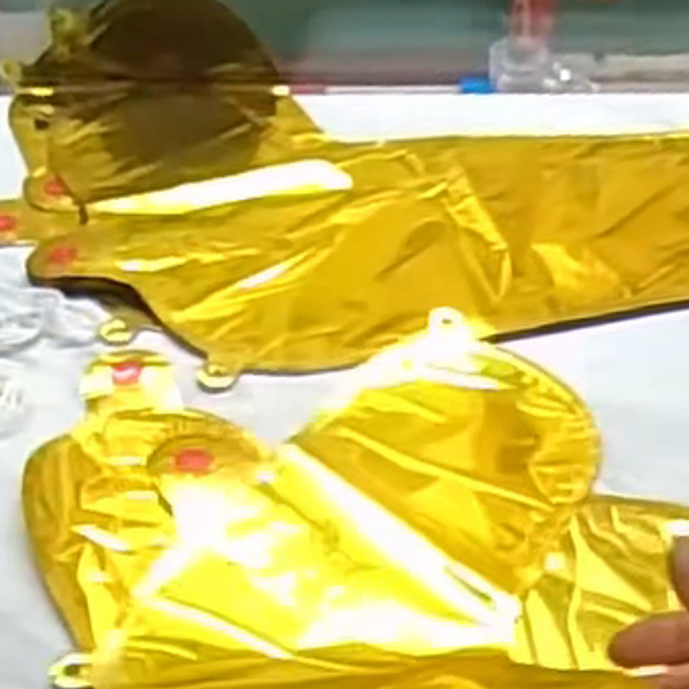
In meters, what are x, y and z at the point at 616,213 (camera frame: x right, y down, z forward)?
(0.140, -0.067, 0.664)

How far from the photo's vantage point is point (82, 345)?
0.58 metres

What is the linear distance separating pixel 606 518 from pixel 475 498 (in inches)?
2.07

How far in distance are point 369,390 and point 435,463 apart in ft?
0.16

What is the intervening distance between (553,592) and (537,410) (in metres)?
0.10

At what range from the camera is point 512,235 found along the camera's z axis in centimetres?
64.9

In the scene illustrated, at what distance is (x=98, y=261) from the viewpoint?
0.62 m

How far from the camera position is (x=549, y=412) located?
1.799 ft

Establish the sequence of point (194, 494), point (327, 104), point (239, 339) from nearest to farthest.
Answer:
point (194, 494), point (239, 339), point (327, 104)

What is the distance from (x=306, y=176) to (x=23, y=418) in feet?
0.68

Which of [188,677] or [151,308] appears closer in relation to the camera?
[188,677]

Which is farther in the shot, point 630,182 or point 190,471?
point 630,182

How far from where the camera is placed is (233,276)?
612 millimetres

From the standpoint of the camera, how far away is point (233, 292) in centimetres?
60.2

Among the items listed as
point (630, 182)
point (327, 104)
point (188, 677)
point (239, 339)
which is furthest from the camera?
point (327, 104)

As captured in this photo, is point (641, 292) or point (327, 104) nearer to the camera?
point (641, 292)

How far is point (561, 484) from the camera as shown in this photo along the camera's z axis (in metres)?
0.52

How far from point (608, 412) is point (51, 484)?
233 millimetres

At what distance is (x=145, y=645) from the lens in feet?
1.50

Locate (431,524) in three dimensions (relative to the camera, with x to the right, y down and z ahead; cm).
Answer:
(3.5, 7.2, 50.9)

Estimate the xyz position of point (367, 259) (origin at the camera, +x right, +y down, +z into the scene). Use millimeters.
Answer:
(11, -40, 616)

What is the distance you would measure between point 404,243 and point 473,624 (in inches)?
8.64

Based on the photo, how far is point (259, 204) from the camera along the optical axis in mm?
653
